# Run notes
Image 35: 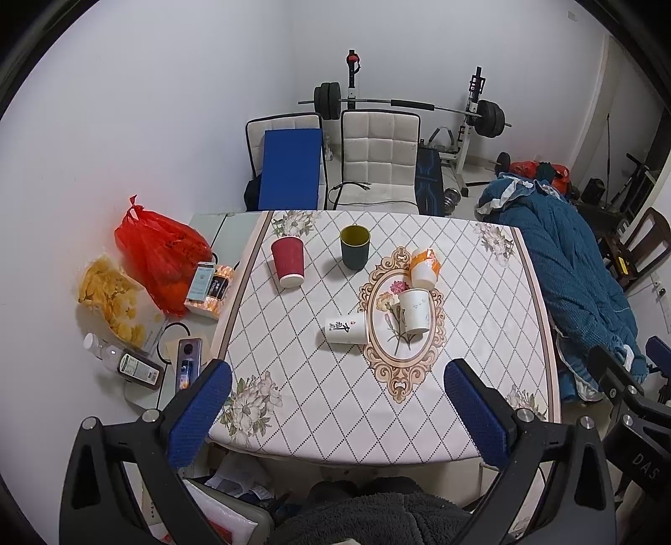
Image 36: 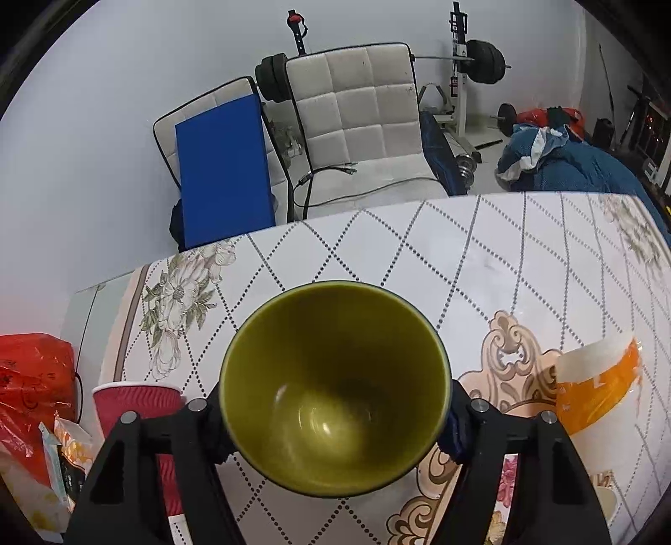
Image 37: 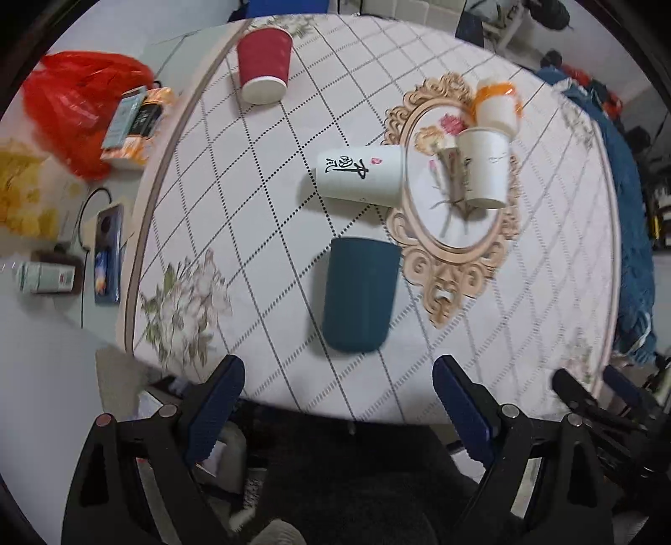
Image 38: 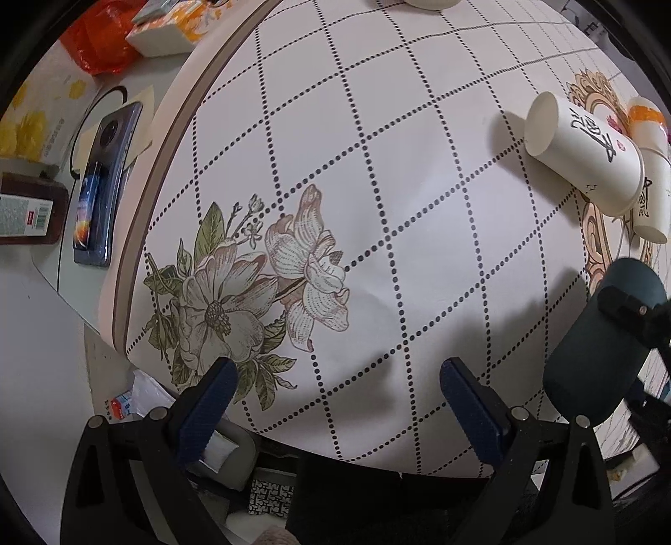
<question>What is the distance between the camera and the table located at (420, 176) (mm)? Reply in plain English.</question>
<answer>Maybe 140 millimeters.</answer>
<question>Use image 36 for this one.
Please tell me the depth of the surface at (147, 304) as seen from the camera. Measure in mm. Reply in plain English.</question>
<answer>266 millimeters from the camera.</answer>
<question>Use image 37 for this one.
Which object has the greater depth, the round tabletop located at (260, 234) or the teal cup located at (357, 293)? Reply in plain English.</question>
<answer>Farther: the round tabletop</answer>
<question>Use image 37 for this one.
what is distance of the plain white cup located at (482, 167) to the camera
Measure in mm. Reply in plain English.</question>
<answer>It's about 235 millimeters away.</answer>
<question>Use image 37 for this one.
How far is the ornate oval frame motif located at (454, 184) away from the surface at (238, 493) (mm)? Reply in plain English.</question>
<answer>Close to 949 millimeters.</answer>
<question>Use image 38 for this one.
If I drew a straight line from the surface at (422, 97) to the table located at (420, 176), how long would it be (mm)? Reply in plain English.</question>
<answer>I get 63 millimeters.</answer>
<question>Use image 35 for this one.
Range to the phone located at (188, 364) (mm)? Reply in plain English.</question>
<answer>The camera is 529 millimeters from the phone located at (188, 364).</answer>
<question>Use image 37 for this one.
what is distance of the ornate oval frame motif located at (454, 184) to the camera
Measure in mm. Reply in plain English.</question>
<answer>The depth is 288 millimeters.</answer>
